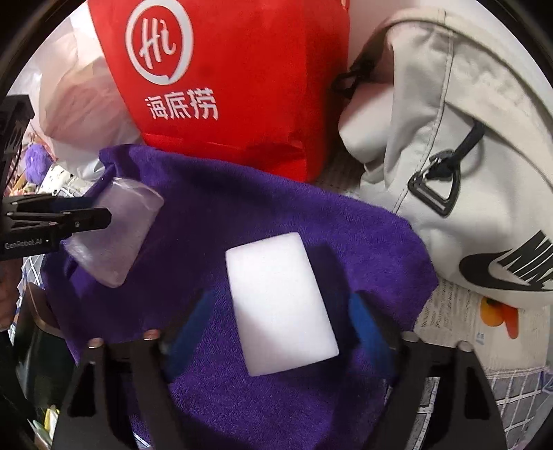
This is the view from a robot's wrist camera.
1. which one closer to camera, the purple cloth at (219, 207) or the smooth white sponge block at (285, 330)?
The smooth white sponge block
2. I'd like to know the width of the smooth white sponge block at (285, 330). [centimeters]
4.8 centimetres
